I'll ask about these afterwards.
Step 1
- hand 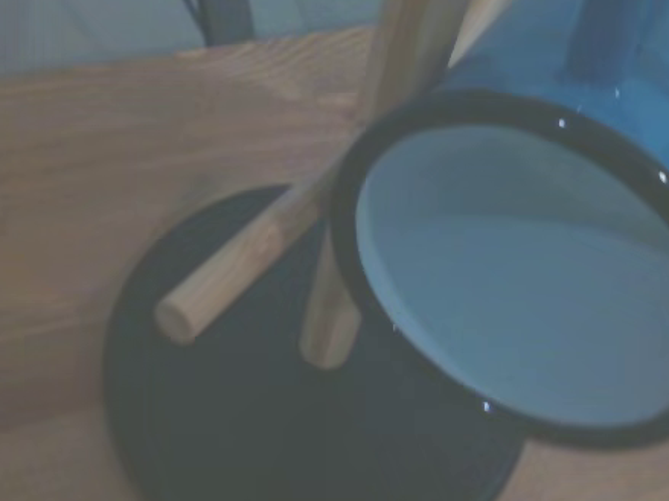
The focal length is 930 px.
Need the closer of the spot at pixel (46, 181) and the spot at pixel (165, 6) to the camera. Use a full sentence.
Depth-wise, of the spot at pixel (46, 181) and the spot at pixel (165, 6), the nearer is the spot at pixel (46, 181).

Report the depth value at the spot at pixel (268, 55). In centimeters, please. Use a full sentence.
The spot at pixel (268, 55) has a depth from the camera of 45.4 cm.

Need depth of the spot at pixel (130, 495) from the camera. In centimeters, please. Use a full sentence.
Along the camera's viewing axis, the spot at pixel (130, 495) is 32.0 cm out.

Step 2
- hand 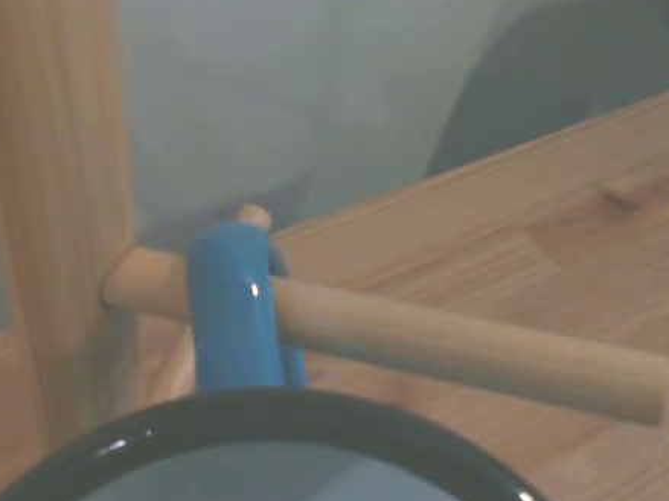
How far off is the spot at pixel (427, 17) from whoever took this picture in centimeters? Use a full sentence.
From the lens, the spot at pixel (427, 17) is about 84.7 cm away.

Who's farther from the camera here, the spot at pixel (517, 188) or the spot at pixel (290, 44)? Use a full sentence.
When the spot at pixel (517, 188) and the spot at pixel (290, 44) are compared by camera distance, the farther is the spot at pixel (290, 44).

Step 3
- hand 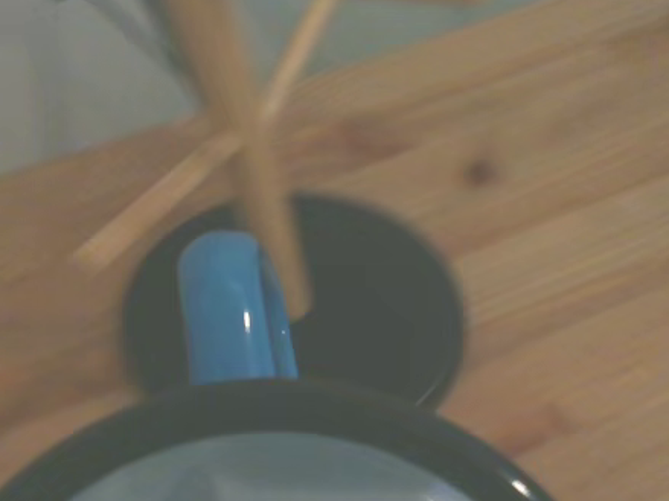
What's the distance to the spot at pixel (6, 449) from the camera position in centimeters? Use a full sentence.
The distance between the camera and the spot at pixel (6, 449) comes out to 40.7 cm.

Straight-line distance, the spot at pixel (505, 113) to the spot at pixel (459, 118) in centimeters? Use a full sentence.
The spot at pixel (505, 113) and the spot at pixel (459, 118) sit about 2.6 cm from each other.

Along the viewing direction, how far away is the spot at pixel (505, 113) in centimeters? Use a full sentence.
From the lens, the spot at pixel (505, 113) is about 52.2 cm away.

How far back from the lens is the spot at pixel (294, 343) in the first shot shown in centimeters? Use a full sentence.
The distance between the lens and the spot at pixel (294, 343) in the first shot shown is 34.8 cm.

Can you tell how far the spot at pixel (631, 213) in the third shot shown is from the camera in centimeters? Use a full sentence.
The spot at pixel (631, 213) in the third shot shown has a depth from the camera of 46.8 cm.

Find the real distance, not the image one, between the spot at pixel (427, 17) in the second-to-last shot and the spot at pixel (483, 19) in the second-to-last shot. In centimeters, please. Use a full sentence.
The real-world distance between the spot at pixel (427, 17) in the second-to-last shot and the spot at pixel (483, 19) in the second-to-last shot is approximately 7.1 cm.

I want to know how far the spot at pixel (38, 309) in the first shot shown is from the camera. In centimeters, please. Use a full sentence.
Along the camera's viewing axis, the spot at pixel (38, 309) in the first shot shown is 35.7 cm out.

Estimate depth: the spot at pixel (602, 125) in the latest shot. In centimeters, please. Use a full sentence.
The photo places the spot at pixel (602, 125) in the latest shot at a depth of 51.2 cm.

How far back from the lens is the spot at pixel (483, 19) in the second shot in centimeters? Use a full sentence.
The spot at pixel (483, 19) in the second shot is at a depth of 88.6 cm.

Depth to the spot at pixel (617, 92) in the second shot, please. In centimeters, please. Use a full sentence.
The z-distance from the camera to the spot at pixel (617, 92) in the second shot is 108.2 cm.

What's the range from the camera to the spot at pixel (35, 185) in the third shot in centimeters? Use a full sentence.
The depth of the spot at pixel (35, 185) in the third shot is 50.9 cm.

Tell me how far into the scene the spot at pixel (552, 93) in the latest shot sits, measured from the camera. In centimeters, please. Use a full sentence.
The camera sees the spot at pixel (552, 93) in the latest shot at a depth of 53.1 cm.

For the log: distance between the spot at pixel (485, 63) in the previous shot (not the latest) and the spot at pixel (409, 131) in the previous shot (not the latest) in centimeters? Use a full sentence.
distance from the spot at pixel (485, 63) in the previous shot (not the latest) to the spot at pixel (409, 131) in the previous shot (not the latest) is roughly 10.2 cm

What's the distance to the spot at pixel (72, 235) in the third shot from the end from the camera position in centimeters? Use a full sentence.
Along the camera's viewing axis, the spot at pixel (72, 235) in the third shot from the end is 37.9 cm out.

